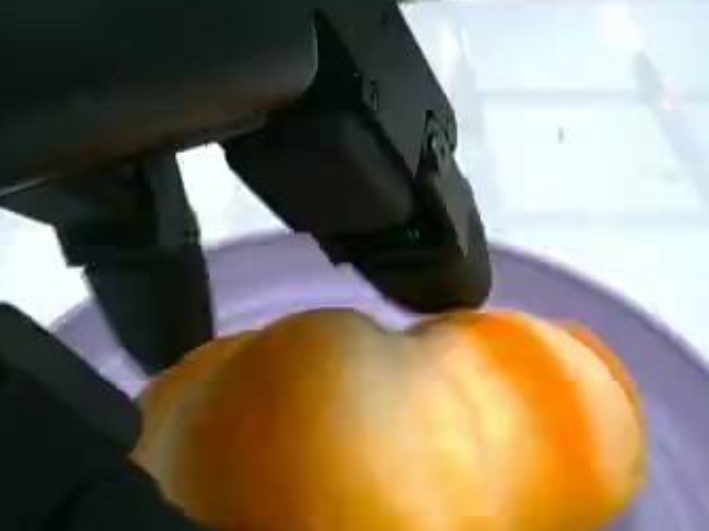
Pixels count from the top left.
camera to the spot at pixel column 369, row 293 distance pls 25.8 centimeters.
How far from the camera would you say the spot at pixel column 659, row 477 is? 21.2 centimeters.
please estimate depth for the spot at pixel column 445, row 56 41.1 centimeters.
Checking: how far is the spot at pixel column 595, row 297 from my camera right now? 23.9 centimeters.
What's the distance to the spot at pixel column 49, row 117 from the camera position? 6.5 centimeters.
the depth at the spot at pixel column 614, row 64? 40.8 centimeters.
